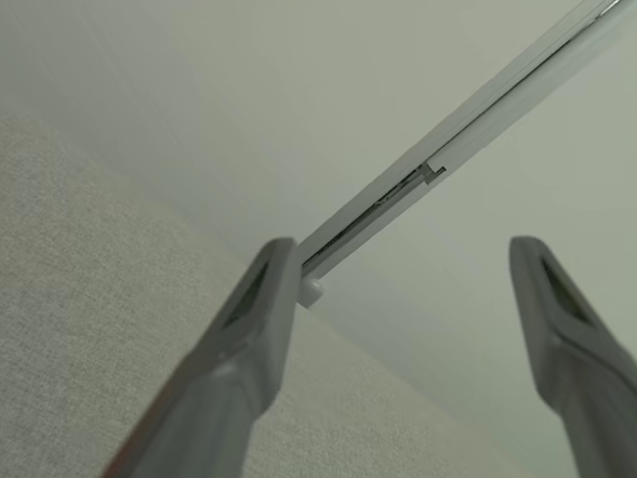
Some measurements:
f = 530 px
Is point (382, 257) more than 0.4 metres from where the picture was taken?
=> Yes.
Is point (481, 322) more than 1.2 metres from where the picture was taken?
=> No.
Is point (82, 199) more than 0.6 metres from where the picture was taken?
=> No.
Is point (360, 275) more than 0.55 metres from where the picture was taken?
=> Yes.
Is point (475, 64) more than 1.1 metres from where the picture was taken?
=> No.
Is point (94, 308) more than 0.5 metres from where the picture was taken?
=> No.
